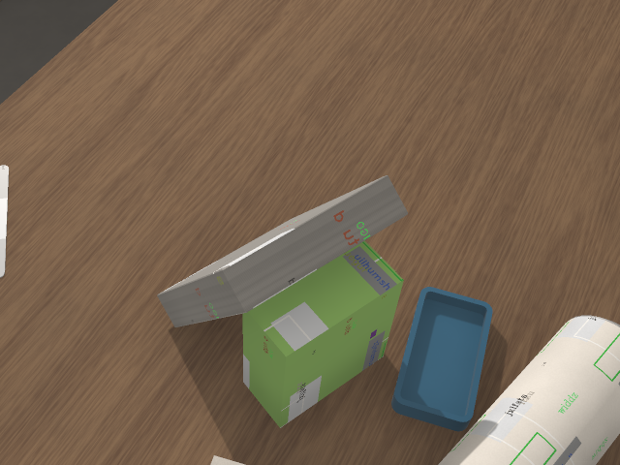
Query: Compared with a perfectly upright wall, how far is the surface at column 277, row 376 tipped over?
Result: 0 degrees
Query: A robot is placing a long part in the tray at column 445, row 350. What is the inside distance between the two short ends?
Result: 7 cm
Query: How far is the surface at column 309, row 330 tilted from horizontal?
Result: 0 degrees
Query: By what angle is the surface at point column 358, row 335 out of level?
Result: 90 degrees
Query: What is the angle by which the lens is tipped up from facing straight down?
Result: 38 degrees
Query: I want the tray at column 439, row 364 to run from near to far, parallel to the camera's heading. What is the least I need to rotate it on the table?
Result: 12 degrees
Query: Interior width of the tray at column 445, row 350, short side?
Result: 3 cm
